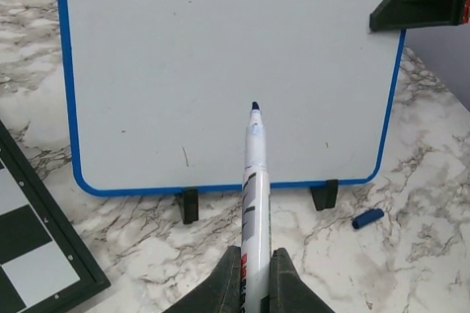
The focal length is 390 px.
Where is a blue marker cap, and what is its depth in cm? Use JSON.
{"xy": [373, 214], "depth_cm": 43.1}
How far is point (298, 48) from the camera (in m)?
0.343
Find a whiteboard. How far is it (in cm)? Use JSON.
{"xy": [171, 48], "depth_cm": 30.0}
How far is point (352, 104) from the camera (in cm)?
38.4
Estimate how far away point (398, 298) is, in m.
0.399
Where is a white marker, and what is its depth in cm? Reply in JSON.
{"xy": [257, 238], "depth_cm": 12.6}
